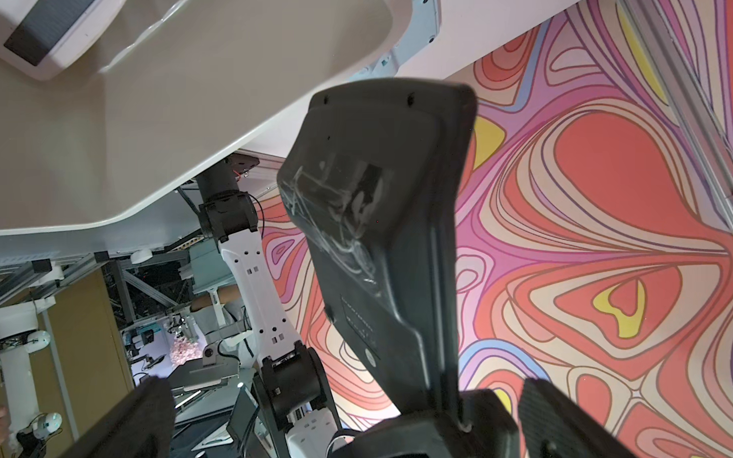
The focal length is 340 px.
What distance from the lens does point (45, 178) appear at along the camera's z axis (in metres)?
0.24

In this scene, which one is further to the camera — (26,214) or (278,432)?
(278,432)

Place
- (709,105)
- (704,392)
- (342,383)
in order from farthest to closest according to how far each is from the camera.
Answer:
(342,383) → (704,392) → (709,105)

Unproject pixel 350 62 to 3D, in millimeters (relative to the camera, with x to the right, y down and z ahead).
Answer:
(-10, -95, 199)

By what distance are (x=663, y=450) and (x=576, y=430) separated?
847 millimetres

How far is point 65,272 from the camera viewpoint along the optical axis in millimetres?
868

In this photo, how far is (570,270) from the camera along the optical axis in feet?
2.25

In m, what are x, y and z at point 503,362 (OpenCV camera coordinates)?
(0.293, 0.265, 0.738)

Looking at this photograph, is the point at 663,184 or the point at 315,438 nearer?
the point at 315,438

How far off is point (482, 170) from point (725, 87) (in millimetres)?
390

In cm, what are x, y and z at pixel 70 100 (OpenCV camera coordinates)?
(-23.7, -9.7, 26.2)

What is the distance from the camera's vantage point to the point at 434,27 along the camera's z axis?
17.51 inches

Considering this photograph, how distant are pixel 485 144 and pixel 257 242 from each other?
508 mm

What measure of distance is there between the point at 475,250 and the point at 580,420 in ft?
2.27

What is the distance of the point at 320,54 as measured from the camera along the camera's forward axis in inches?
8.13

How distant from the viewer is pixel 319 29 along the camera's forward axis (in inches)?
8.10

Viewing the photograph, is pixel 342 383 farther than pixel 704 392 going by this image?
Yes

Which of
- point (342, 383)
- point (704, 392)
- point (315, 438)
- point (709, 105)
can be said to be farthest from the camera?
point (342, 383)

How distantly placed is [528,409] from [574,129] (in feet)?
2.37

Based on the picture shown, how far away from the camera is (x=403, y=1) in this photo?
0.529 feet

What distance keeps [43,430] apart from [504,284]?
1.13 m

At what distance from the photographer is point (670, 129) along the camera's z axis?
61.8 centimetres

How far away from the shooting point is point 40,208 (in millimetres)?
235
